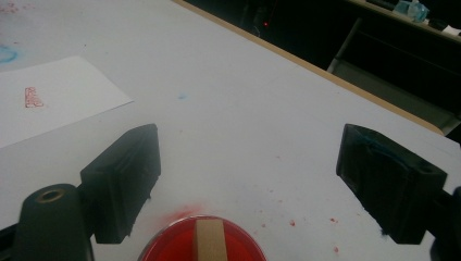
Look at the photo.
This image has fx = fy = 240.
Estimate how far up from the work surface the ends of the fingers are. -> I'd estimate 3.4 inches.
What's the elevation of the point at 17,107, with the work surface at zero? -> Its height is 0.0 inches.
